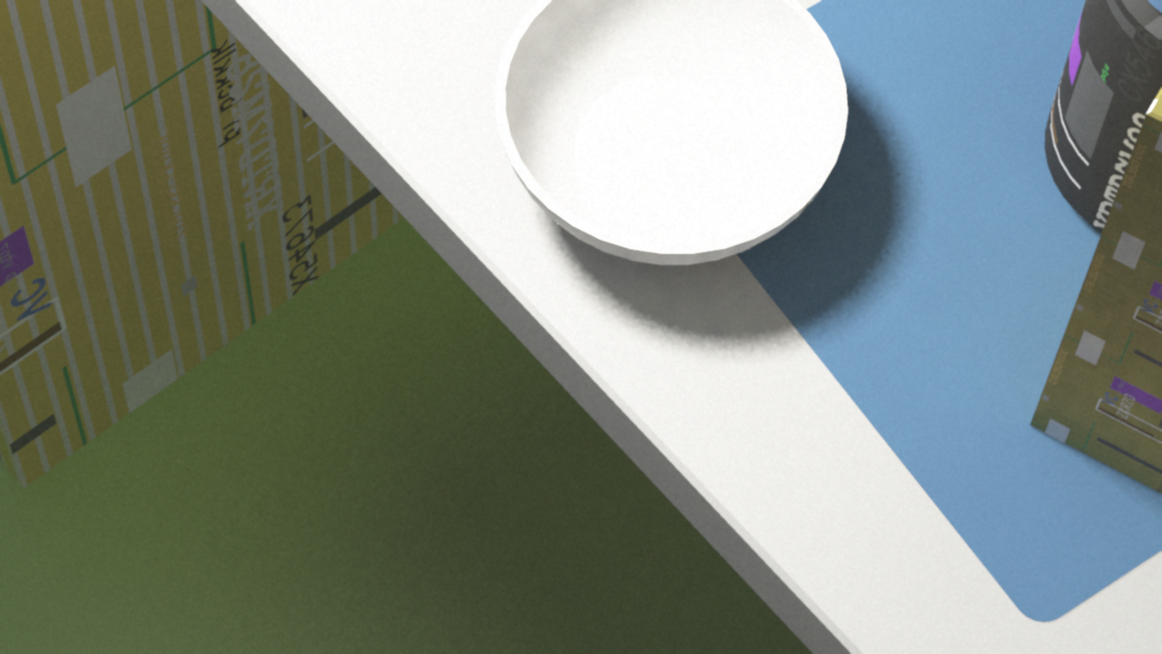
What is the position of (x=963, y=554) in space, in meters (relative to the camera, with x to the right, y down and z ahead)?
(0.115, 0.068, 0.904)

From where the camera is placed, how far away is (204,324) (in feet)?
6.23

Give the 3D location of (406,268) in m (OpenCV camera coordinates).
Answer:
(-0.115, -0.038, 1.972)

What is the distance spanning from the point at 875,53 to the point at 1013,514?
168 mm

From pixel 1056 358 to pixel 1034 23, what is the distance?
0.15 m

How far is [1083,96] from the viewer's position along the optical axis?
0.91 metres

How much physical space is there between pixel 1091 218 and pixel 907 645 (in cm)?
15.5

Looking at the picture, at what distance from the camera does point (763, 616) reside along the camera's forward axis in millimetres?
1867

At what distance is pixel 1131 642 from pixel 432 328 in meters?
1.09

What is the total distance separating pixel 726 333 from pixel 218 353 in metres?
1.04

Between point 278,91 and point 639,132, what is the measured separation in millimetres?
808

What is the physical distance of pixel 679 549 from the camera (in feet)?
6.19

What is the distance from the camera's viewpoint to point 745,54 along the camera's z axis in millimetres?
967

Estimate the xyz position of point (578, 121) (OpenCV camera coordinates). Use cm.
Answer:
(-0.1, -6.6, 96.4)

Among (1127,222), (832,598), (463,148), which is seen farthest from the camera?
(463,148)

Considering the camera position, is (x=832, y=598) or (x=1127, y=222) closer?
(x=1127, y=222)

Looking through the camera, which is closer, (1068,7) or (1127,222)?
(1127,222)

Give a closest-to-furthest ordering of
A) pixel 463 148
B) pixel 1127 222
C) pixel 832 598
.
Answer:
pixel 1127 222 → pixel 832 598 → pixel 463 148

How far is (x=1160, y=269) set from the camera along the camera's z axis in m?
0.81

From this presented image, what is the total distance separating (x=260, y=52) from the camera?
3.285 feet

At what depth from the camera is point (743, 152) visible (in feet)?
3.15

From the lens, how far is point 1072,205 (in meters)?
0.95
